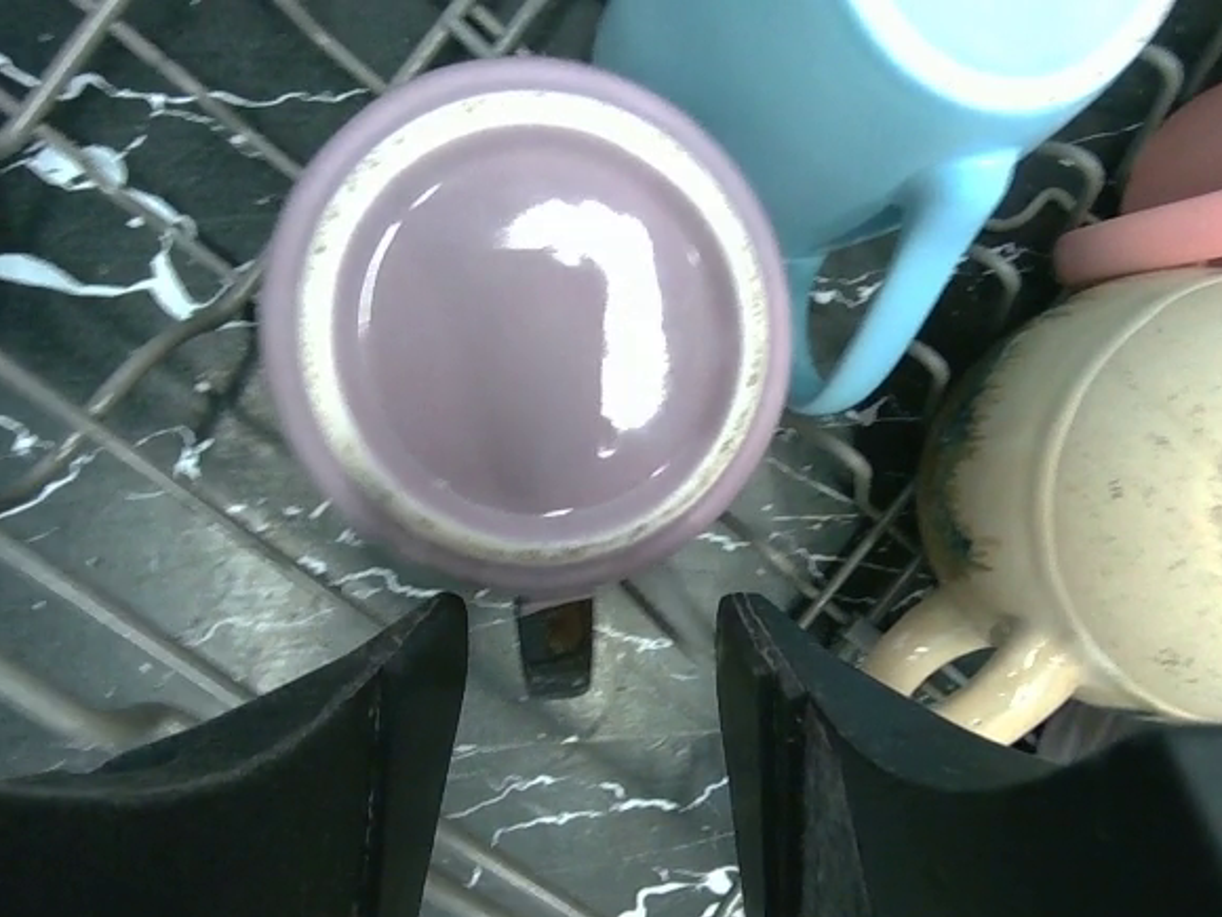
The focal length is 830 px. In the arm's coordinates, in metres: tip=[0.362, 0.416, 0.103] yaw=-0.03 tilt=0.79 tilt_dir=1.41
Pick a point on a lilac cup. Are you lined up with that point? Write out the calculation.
Lilac cup: at (521, 317)
Spot straight below the gripper: (561, 545)
Error right in the image ≈ -0.013 m
Error up in the image ≈ 0.048 m
Image right, in the arm's axes = (cos(yaw), sin(yaw)) = (cos(-0.03), sin(-0.03)) = (1.000, -0.030)
Image up, in the arm's axes = (-sin(yaw), cos(yaw)) = (0.030, 1.000)
Move = error right × image right + error up × image up = -0.013 × (1.000, -0.030) + 0.048 × (0.030, 1.000) = (-0.012, 0.048) m
Target = tip + move = (0.362, 0.416) + (-0.012, 0.048) = (0.350, 0.464) m
Distance to move = √((-0.012)² + 0.048²) = 0.049 m
Lined up (within 0.02 m)? 0.049 ≥ 0.02, so no
